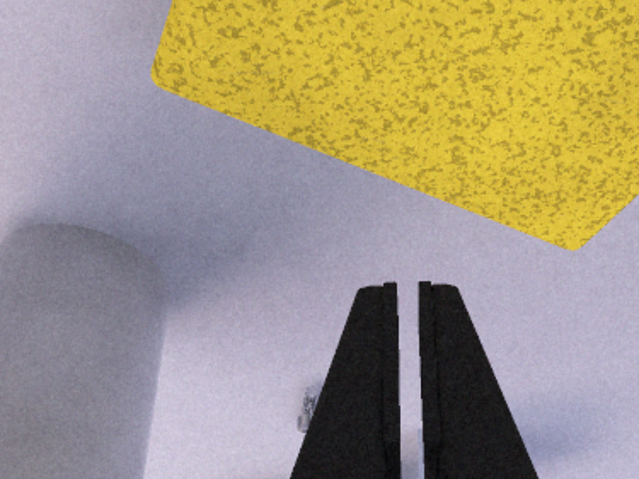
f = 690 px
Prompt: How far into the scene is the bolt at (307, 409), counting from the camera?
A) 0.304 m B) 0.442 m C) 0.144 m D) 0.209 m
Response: A

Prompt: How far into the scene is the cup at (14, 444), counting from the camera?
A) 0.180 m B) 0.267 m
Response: A

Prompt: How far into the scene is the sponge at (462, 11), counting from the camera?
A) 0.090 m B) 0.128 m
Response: B

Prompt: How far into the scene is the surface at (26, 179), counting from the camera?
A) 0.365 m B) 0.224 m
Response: B

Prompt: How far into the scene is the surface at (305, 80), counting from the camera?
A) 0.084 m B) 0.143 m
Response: B

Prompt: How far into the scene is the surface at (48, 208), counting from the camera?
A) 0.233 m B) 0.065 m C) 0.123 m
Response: A

